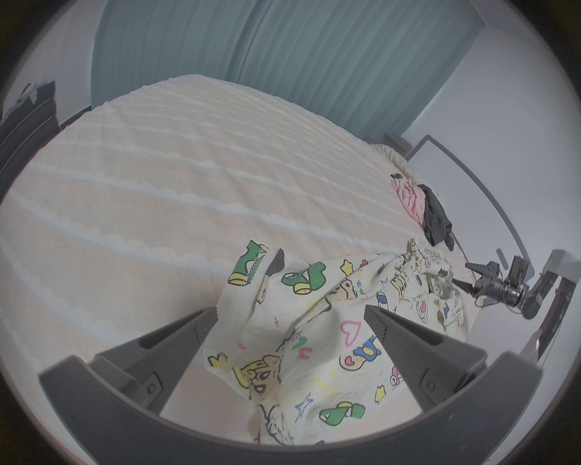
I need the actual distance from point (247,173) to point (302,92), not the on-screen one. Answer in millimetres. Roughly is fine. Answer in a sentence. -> Taking depth into account, point (247,173) and point (302,92) are 1322 millimetres apart.
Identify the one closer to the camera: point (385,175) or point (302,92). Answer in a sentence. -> Comparing point (385,175) and point (302,92), the smaller distance from the camera belongs to point (385,175).
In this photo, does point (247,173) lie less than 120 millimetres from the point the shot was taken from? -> no
